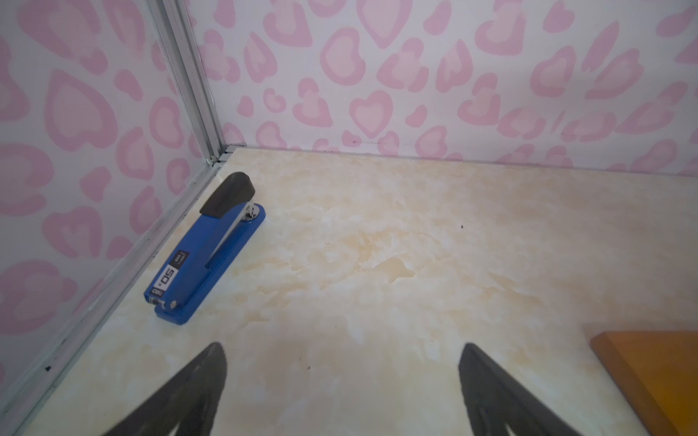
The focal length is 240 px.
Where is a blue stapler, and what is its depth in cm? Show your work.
Location: (202, 256)
Edges: (186, 233), (228, 265)
Apparent span = √((228 − 186)² + (265 − 233)²) = 53 px
Physical span ≈ 5.1 cm
Distance from the camera = focal length × physical span / apparent span = 240 × 5.1 / 53 = 23.1 cm
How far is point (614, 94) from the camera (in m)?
0.37
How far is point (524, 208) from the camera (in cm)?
33.7
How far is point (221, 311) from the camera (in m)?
0.23
